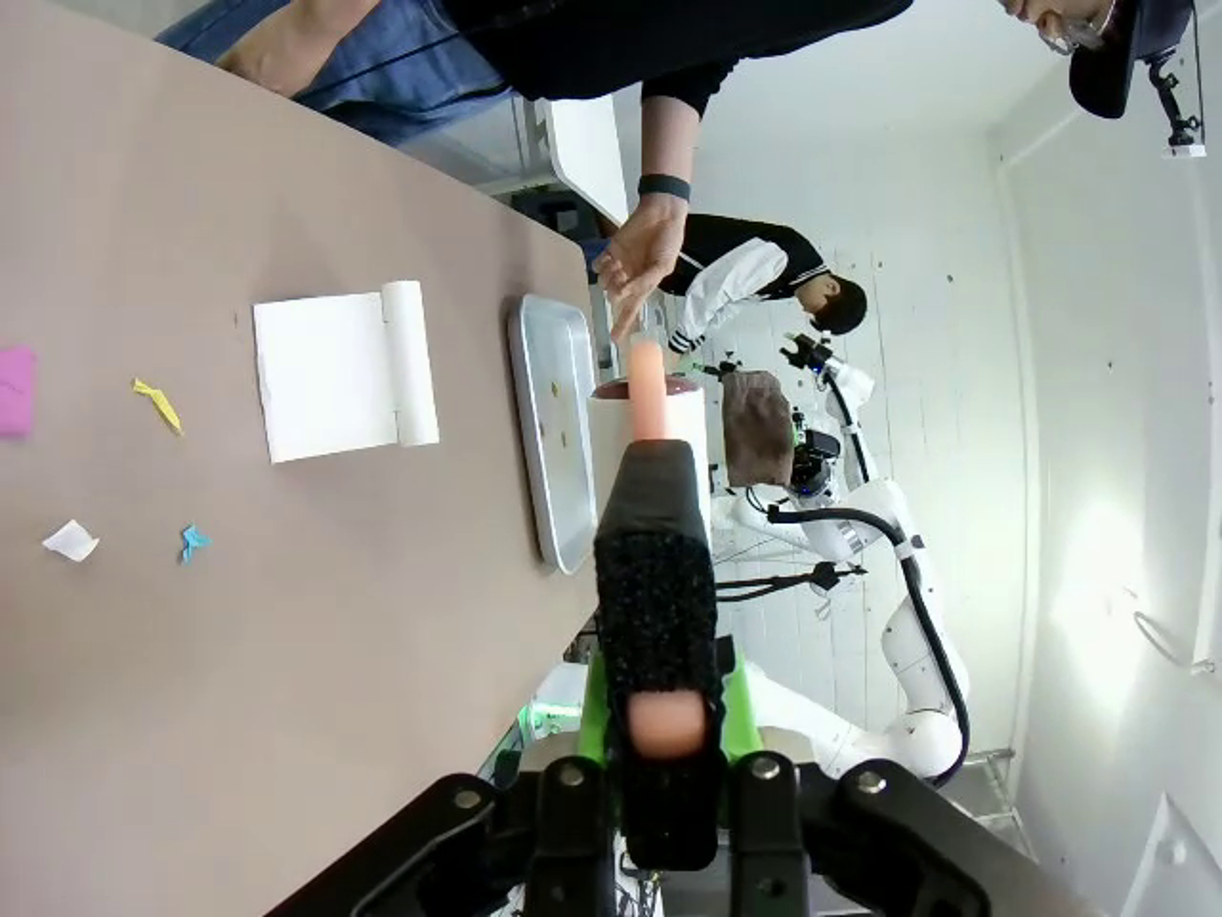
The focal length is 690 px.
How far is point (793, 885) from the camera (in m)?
0.072
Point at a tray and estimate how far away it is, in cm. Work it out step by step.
Location: (548, 333)
Opposite edges: (546, 301), (571, 573)
Span in pixels = sqrt((571 - 546)^2 + (573 - 301)^2) = 273 px
Physical span ≈ 36.9 cm
Depth = focal length * physical span / span in pixels = 690 * 36.9 / 273 = 93.3 cm
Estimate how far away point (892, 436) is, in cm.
341.7
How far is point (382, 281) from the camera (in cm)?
55.4
